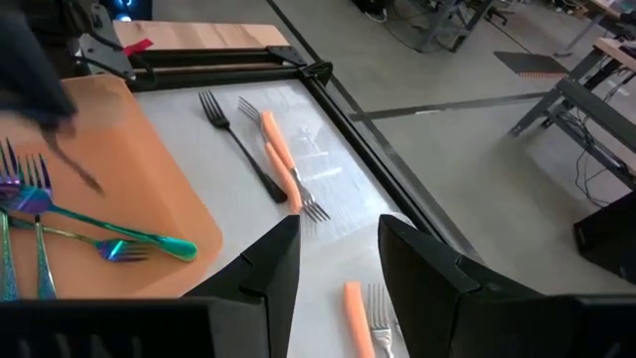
1. Hey, is the black fork seen at [213, 109] within 10 in of your fingertips right now? (yes/no)
No
2. Suppose you drive the end effector forward by 20 in. Would you still come up short of the orange-handled fork seen at [276, 149]? (yes/no)
No
3. Sighting down the gripper, is the orange-handled fork seen at [276, 149] within 2 in of that line? (yes/no)
No
